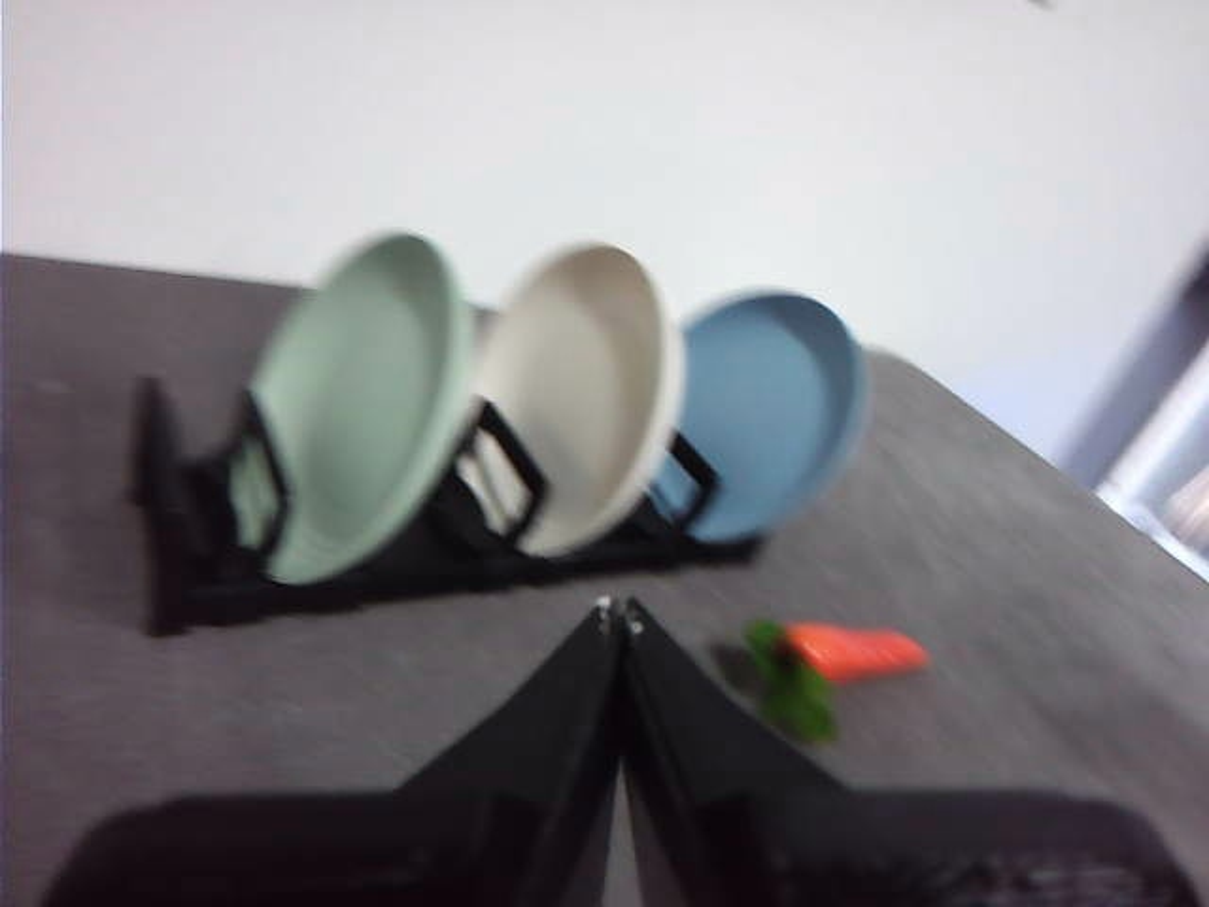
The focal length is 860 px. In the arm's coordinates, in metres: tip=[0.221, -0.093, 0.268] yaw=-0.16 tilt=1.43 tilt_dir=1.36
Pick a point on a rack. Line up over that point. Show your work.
Rack: pixel (208, 565)
Going straight down, the gripper lands: below the picture
Offset right in the picture ≈ -0.147 m
Offset up in the picture ≈ 0.265 m
Picture right, in the arm's axes = (cos(yaw), sin(yaw)) = (cos(-0.16), sin(-0.16)) = (0.987, -0.159)
Picture up, in the arm's axes = (-sin(yaw), cos(yaw)) = (0.159, 0.987)
Move = offset right · picture right + offset up · picture up = -0.147 · (0.987, -0.159) + 0.265 · (0.159, 0.987) = (-0.103, 0.285) m
New position = tip + move = (0.221, -0.093) + (-0.103, 0.285) = (0.118, 0.192) m
Distance to move = √((-0.103)² + 0.285²) = 0.303 m
Lined up before the move (within 0.02 m)? 0.303 ≥ 0.02, so no
